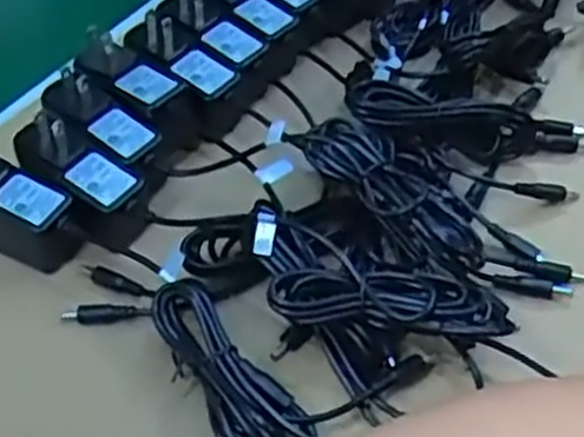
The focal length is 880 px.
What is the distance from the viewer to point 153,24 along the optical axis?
483 mm

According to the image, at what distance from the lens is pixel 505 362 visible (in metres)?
0.387

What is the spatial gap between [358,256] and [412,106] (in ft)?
0.308

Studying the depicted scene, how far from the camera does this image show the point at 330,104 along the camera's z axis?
1.694ft

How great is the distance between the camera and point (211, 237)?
1.390 ft

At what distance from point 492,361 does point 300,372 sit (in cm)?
8.4

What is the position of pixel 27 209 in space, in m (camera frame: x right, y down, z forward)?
(-0.126, -0.005, 0.419)

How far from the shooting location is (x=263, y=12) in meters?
0.509

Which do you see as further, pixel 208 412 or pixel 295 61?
pixel 295 61

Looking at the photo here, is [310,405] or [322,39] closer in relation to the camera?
[310,405]

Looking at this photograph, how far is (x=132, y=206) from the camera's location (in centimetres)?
42.6

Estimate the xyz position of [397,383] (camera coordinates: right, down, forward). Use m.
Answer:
(0.045, 0.071, 0.385)

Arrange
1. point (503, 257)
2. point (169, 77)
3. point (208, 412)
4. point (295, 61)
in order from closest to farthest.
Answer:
1. point (208, 412)
2. point (503, 257)
3. point (169, 77)
4. point (295, 61)

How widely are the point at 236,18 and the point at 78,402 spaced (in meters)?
0.236

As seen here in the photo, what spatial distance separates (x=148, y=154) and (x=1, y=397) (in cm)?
13.7

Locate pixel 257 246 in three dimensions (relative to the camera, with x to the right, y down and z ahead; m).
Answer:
(-0.016, 0.013, 0.404)

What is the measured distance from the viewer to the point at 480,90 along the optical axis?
0.519 meters

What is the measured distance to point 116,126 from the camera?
454mm

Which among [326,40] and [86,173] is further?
[326,40]

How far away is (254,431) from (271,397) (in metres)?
0.019

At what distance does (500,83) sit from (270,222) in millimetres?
192

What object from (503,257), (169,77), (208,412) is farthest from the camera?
(169,77)

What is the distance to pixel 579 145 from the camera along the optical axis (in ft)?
1.565
